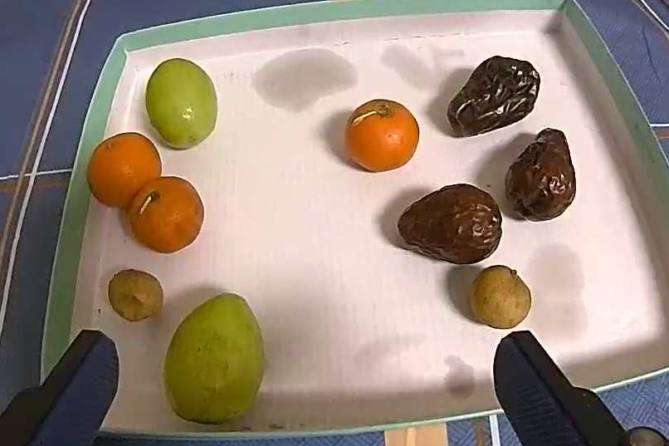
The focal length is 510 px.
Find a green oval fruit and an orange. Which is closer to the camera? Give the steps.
Green oval fruit: pixel (214, 355), depth ≈ 18.0 cm
Orange: pixel (127, 160), depth ≈ 23.8 cm
Compare the depths: 18.0 < 23.8
Closer to the camera: green oval fruit
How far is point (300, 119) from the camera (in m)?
0.277
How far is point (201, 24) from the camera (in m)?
0.294
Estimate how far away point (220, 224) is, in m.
0.247
